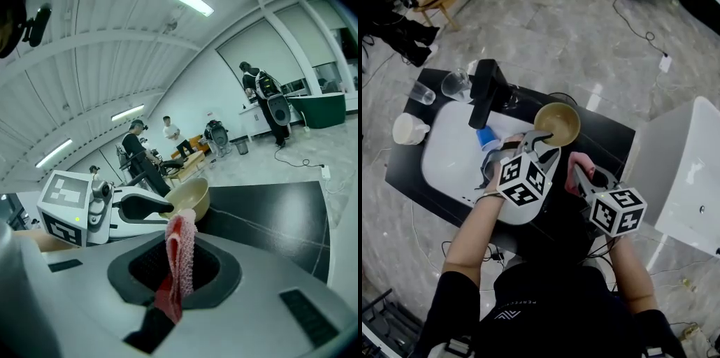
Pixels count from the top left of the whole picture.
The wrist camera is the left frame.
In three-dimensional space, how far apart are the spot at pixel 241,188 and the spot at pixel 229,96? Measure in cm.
332.8cm
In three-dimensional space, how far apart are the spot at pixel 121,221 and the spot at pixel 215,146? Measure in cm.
274.1cm
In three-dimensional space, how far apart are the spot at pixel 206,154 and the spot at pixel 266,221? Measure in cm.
358.7cm
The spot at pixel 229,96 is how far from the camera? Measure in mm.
2296mm
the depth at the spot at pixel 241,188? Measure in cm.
21.2cm
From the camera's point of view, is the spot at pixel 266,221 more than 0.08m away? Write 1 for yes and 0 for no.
1
